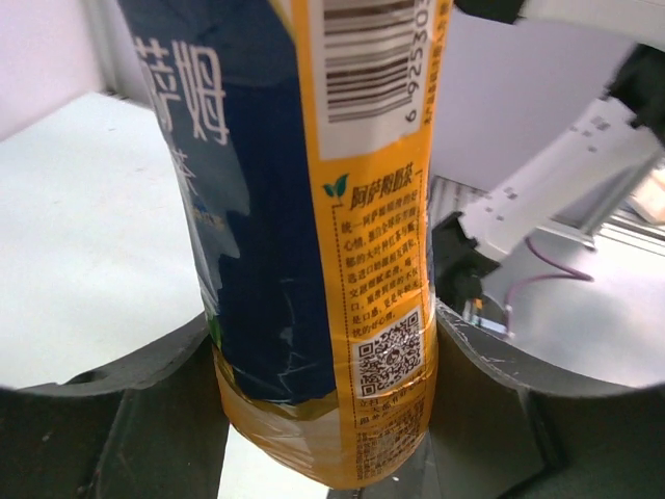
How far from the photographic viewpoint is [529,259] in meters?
0.695

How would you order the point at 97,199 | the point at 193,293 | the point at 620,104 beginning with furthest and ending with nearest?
the point at 97,199 > the point at 193,293 > the point at 620,104

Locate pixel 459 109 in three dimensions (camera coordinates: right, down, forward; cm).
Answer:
(21.7, -25.1, 71.0)

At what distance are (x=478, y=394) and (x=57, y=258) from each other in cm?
62.4

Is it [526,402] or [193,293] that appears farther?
[193,293]

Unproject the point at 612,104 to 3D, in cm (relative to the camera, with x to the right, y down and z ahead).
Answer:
(26.0, -14.0, 37.9)

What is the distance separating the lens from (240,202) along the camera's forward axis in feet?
0.217

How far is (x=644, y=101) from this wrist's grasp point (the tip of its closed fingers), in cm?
38.0

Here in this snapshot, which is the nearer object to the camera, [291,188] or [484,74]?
[291,188]

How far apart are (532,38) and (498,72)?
64 millimetres

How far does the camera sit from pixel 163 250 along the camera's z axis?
0.591 meters

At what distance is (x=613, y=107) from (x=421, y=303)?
1.325ft

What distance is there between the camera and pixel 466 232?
0.477 metres

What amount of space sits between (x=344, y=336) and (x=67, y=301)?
1.812 feet

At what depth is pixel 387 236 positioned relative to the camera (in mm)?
73

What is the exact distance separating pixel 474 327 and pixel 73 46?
0.949 meters

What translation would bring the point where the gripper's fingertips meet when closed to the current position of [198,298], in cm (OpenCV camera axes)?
(-18.3, 4.4, 39.6)

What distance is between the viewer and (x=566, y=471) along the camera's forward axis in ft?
0.187

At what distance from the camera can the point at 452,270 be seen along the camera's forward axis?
48.6cm

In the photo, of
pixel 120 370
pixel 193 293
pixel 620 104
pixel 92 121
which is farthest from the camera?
pixel 92 121

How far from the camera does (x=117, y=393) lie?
2.51 inches

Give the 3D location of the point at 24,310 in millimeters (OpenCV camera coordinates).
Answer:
(-384, 71, 495)

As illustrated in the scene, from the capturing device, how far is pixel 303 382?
0.087 meters

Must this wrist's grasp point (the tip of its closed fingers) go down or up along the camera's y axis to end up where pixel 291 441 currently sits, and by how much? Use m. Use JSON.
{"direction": "down", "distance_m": 0.029}

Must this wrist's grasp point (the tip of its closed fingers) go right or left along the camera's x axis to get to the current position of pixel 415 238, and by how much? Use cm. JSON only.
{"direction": "right", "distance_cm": 1.7}

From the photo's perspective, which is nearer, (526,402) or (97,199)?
(526,402)

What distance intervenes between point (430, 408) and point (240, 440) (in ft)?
1.261
